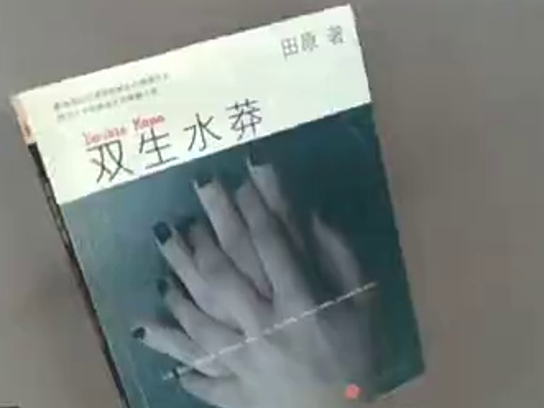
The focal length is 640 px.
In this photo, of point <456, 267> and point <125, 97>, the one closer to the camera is point <125, 97>.
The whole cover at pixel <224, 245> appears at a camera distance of 31 centimetres.
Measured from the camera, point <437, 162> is 36 centimetres away.
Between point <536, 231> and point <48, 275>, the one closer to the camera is point <48, 275>.
